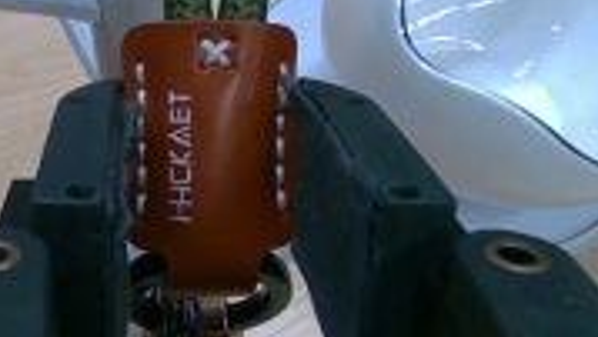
What distance separates the keychain at (208, 138) from the camera? Round it. Say it as you would aloud.
Nine centimetres.

What distance separates the spot at (479, 131) from the camera? Round it. Say it as you would aloud.
Twenty-three centimetres.

What distance separates the spot at (68, 15) from the camera? Round it. Say it as you would aloud.
Fifteen centimetres.

What distance separates the spot at (422, 95) from the camera? Round it. Say it as you would aloud.
Twenty-three centimetres.

What distance separates the spot at (335, 241) from the camera? Round it. Say it as you would aloud.
Nine centimetres.

What distance separates the spot at (71, 38) from the camera? Round it. Say it as you would aloud.
Twenty centimetres.

